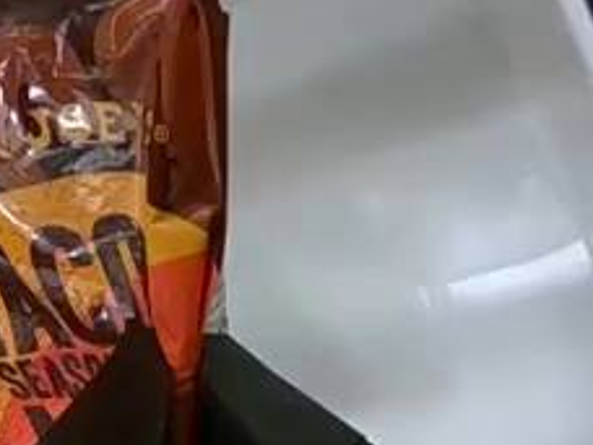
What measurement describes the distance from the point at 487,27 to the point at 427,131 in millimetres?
21

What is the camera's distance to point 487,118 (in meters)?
0.16

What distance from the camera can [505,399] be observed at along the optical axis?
179 millimetres

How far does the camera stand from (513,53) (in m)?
0.16

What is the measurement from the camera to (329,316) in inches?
7.09

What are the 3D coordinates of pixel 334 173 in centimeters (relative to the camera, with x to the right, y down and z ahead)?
(0.6, -1.0, 17.0)

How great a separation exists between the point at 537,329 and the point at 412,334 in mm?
23

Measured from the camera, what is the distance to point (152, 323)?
0.313ft

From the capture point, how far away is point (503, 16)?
0.514ft

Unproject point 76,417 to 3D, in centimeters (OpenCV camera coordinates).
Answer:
(-2.0, 1.8, 7.7)

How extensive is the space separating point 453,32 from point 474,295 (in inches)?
1.97

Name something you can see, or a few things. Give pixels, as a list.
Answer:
- orange-brown packet (16, 240)

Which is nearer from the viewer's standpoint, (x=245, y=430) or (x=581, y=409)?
(x=245, y=430)

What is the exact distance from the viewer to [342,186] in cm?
17.1

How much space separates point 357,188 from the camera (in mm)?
170

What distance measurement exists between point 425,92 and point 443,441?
0.238 feet
